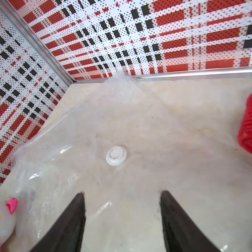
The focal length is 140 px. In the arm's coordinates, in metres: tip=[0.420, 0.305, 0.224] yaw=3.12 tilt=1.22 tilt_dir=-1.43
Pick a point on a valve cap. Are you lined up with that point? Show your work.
Valve cap: at (116, 155)
Going straight down, the gripper lands at: (171, 235)
Gap right in the picture: about -0.103 m
Gap up in the picture: about 0.160 m
Picture right, in the arm's axes = (cos(yaw), sin(yaw)) = (cos(3.12), sin(3.12)) = (-1.000, 0.022)
Picture up, in the arm's axes = (-sin(yaw), cos(yaw)) = (-0.022, -1.000)
Move = gap right * picture right + gap up * picture up = -0.103 * (-1.000, 0.022) + 0.160 * (-0.022, -1.000) = (0.099, -0.162) m
Target = tip + move = (0.420, 0.305) + (0.099, -0.162) = (0.519, 0.143) m
Length of the move = sqrt(0.099^2 + (-0.162)^2) = 0.190 m
Lined up (within 0.02 m)? 0.190 >= 0.02, so no
